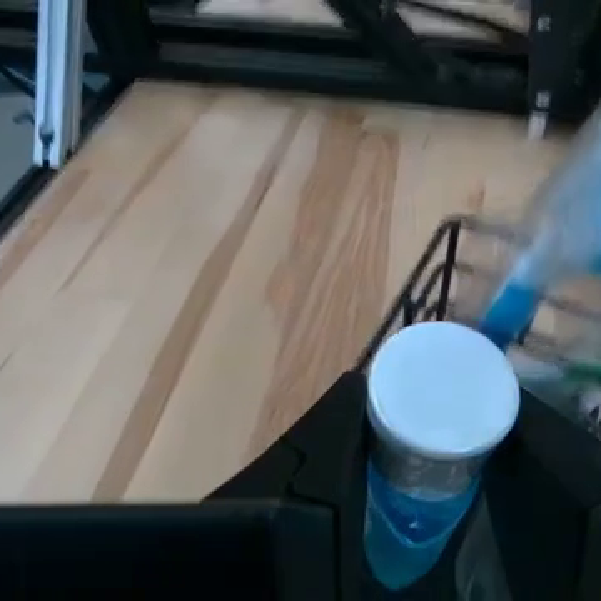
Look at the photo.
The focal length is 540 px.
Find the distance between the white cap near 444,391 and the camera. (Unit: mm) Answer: Close to 80mm.
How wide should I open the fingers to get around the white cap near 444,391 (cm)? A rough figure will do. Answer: Maybe 2cm.
